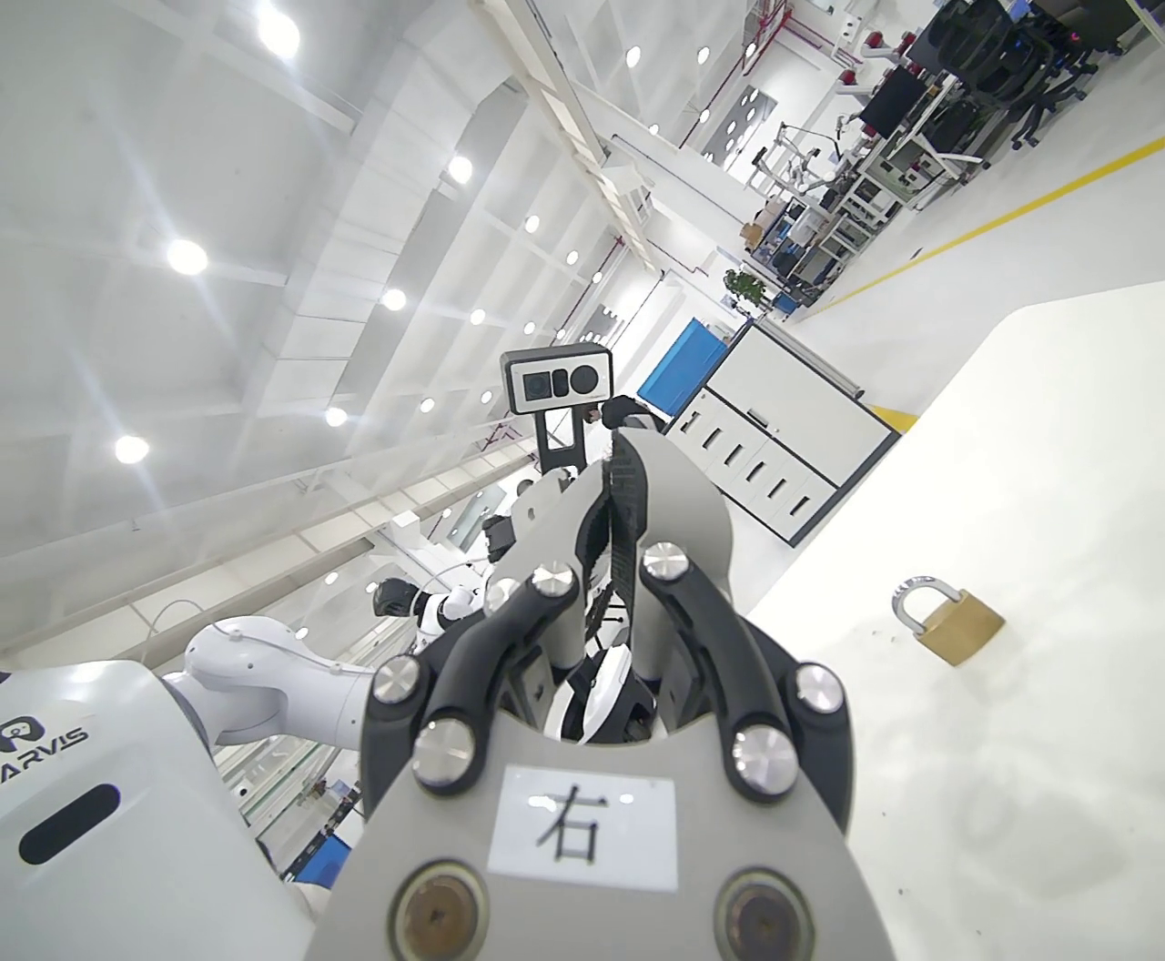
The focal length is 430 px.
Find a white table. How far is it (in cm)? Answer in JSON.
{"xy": [1048, 772], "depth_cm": 18.2}
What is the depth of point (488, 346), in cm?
554.6
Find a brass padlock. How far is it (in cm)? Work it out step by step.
Pixel: (954, 625)
Edge pixels: (922, 643), (962, 589)
Size in pixels = √((962 - 922)² + (643 - 589)²) = 67 px
Actual size ≈ 4.3 cm
Distance from the camera = focal length · actual size / size in pixels = 430 · 4.3 / 67 = 27.6 cm
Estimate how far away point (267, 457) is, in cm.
378.1
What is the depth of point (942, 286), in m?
2.77
